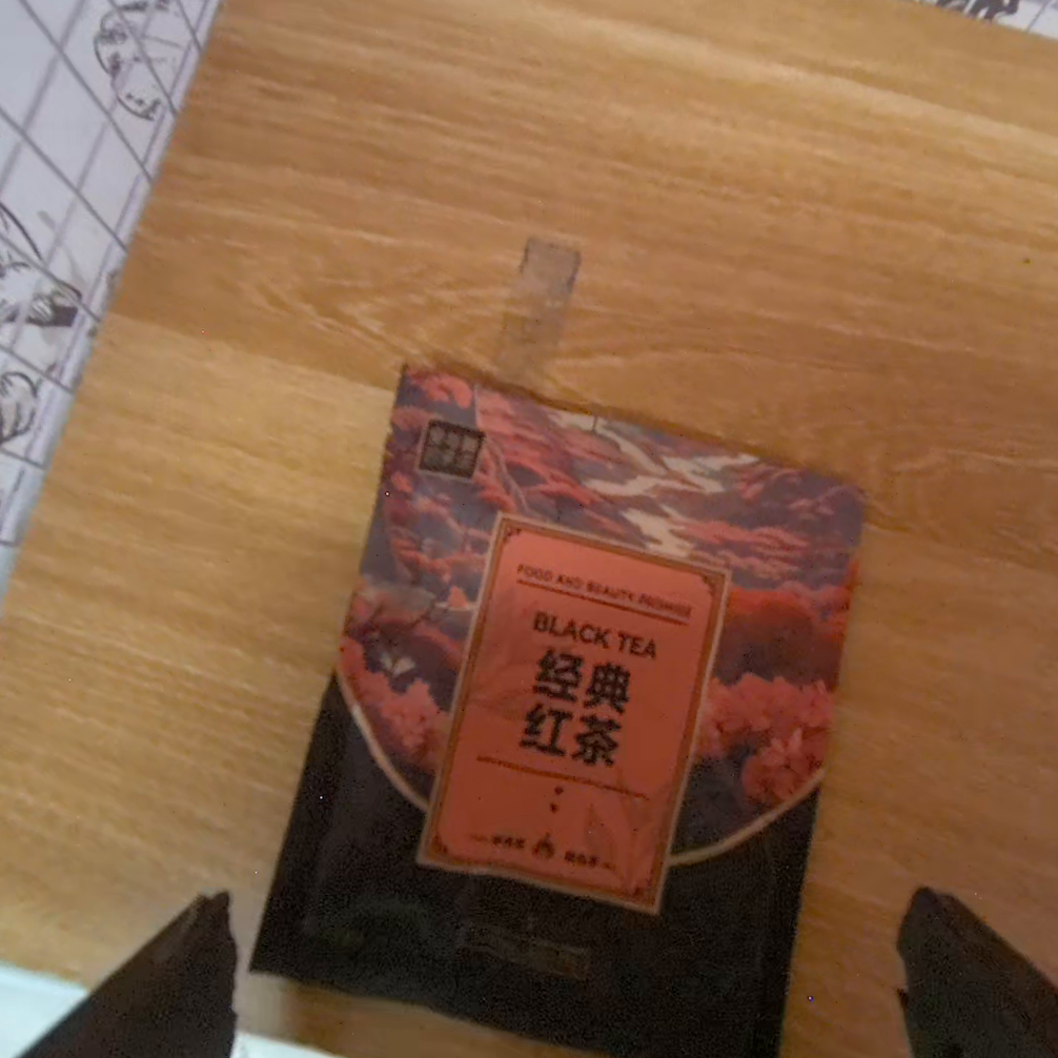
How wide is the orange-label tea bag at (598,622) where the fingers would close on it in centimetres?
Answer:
Maybe 3.7 centimetres.
